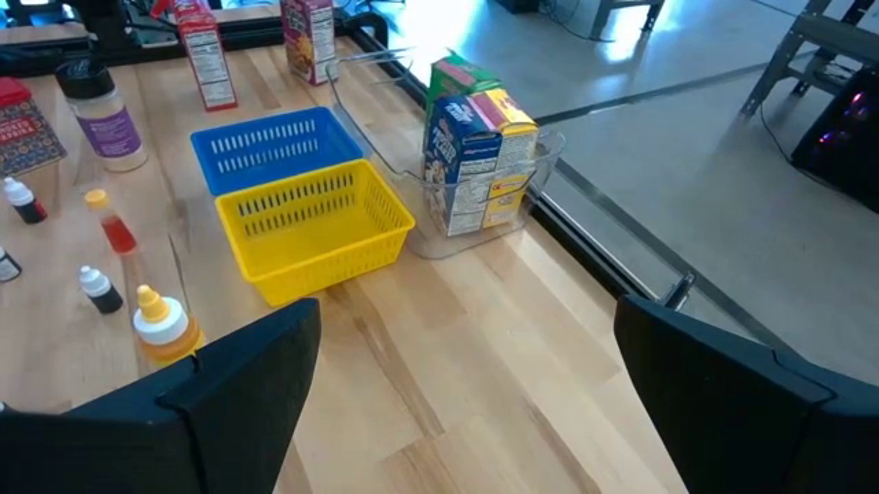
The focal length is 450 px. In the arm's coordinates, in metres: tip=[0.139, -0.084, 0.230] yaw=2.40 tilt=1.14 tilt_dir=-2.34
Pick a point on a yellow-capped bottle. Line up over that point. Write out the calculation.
Yellow-capped bottle: pixel (169, 331)
Going straight down, the gripper lands: below the image
Error right in the image ≈ -0.165 m
Error up in the image ≈ 0.090 m
Image right, in the arm's axes = (cos(yaw), sin(yaw)) = (cos(2.40), sin(2.40)) = (-0.737, 0.675)
Image up, in the arm's axes = (-sin(yaw), cos(yaw)) = (-0.675, -0.737)
Move = error right · image right + error up · image up = -0.165 · (-0.737, 0.675) + 0.090 · (-0.675, -0.737) = (0.061, -0.178) m
Target = tip + move = (0.139, -0.084) + (0.061, -0.178) = (0.200, -0.262) m
Length of the move = √(0.061² + (-0.178)²) = 0.188 m
Lined up before the move (within 0.02 m)? 0.188 ≥ 0.02, so no
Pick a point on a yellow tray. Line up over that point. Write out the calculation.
Yellow tray: pixel (319, 224)
Going straight down, the gripper lands: below the image
Error right in the image ≈ -0.120 m
Error up in the image ≈ 0.282 m
Image right, in the arm's axes = (cos(yaw), sin(yaw)) = (cos(2.40), sin(2.40)) = (-0.737, 0.675)
Image up, in the arm's axes = (-sin(yaw), cos(yaw)) = (-0.675, -0.737)
Move = error right · image right + error up · image up = -0.120 · (-0.737, 0.675) + 0.282 · (-0.675, -0.737) = (-0.102, -0.289) m
Target = tip + move = (0.139, -0.084) + (-0.102, -0.289) = (0.037, -0.373) m
Length of the move = √((-0.102)² + (-0.289)²) = 0.306 m
Lined up before the move (within 0.02 m)? 0.306 ≥ 0.02, so no
